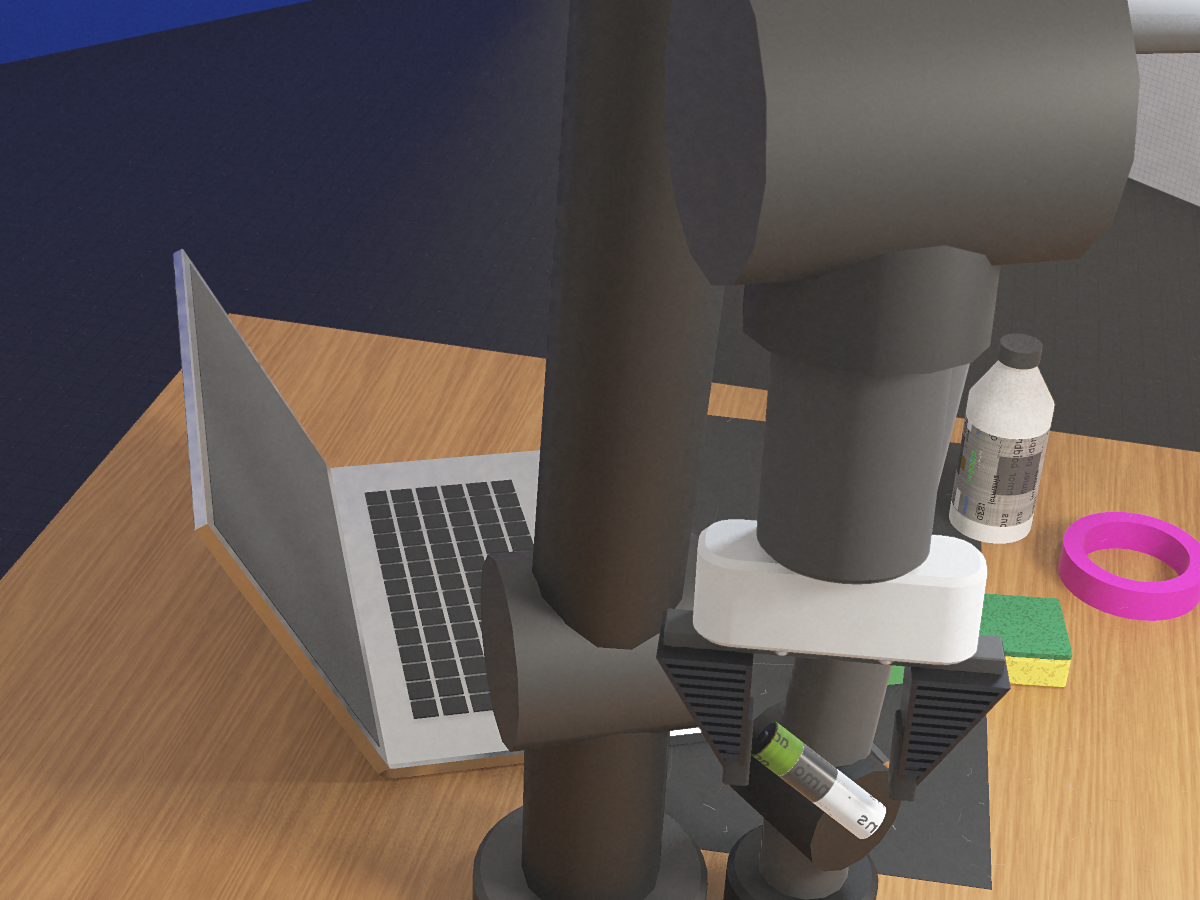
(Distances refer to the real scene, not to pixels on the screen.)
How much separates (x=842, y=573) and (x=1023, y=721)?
0.684 meters

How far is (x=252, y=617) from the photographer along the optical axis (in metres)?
1.288

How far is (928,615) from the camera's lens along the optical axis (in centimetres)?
60.1

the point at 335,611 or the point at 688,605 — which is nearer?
the point at 688,605

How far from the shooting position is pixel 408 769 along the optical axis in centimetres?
115.0

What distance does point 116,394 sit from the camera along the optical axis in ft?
10.162

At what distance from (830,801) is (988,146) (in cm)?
24.4

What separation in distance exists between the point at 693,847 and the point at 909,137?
638mm

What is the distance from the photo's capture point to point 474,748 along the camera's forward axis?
1163 millimetres

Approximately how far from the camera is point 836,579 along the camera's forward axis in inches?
23.15

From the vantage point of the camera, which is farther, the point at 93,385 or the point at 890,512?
the point at 93,385

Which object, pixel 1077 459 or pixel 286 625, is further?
pixel 1077 459

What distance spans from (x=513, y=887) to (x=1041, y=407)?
1.813ft

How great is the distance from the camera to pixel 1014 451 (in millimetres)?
1357

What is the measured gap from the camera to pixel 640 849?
3.287ft

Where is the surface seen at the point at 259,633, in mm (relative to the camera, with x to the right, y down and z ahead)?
(-230, 124, 1273)

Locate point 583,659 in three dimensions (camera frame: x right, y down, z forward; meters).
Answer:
(-0.008, 0.101, 0.912)
